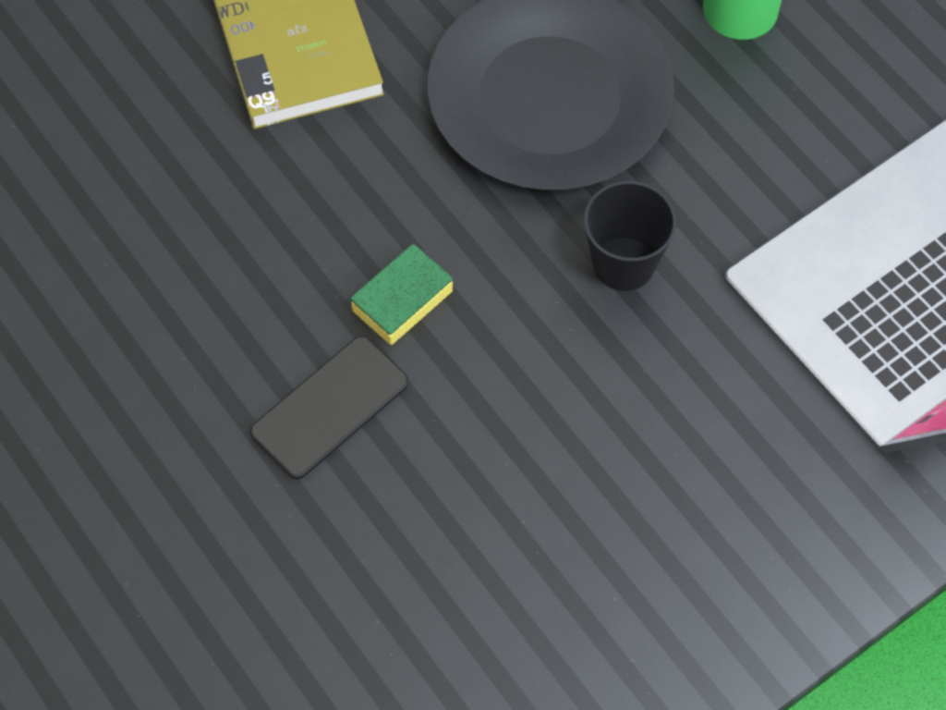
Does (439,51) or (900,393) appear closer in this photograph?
(900,393)

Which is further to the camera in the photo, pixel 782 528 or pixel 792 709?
pixel 792 709

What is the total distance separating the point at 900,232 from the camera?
1882 mm

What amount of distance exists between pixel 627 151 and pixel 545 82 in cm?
12.4

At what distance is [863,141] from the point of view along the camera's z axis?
1.943 meters

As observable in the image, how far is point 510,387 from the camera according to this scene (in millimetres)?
1820

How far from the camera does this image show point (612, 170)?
6.244ft

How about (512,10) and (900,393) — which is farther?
(512,10)

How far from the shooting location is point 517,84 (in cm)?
197.0

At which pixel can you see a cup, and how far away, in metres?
(628, 233), 1.883 metres

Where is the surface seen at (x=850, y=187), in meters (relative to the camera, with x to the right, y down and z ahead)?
(0.382, -0.170, 1.905)

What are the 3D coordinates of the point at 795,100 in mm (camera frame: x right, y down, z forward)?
(337, -266, 1966)

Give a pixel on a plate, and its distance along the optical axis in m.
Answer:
(551, 90), 1.967 m

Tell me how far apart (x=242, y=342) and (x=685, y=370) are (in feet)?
1.422

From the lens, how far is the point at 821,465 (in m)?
1.784

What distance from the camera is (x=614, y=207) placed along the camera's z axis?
1.848 m

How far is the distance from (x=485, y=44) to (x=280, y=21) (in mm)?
217

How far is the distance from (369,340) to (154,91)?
0.377 meters

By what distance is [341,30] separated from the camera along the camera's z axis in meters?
1.978
